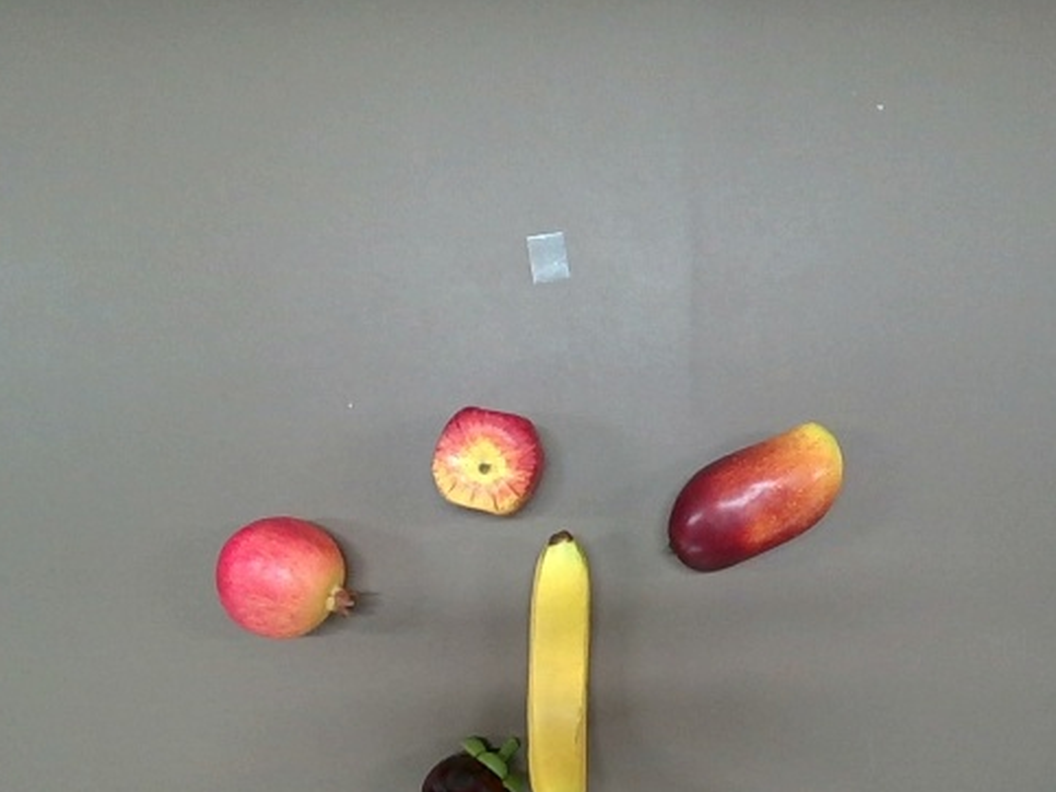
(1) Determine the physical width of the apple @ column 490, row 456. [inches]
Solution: 2.5
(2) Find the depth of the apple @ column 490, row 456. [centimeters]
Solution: 50.2
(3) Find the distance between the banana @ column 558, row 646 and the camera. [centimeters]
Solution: 54.3
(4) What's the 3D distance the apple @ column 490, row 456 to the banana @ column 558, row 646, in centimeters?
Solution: 13.1
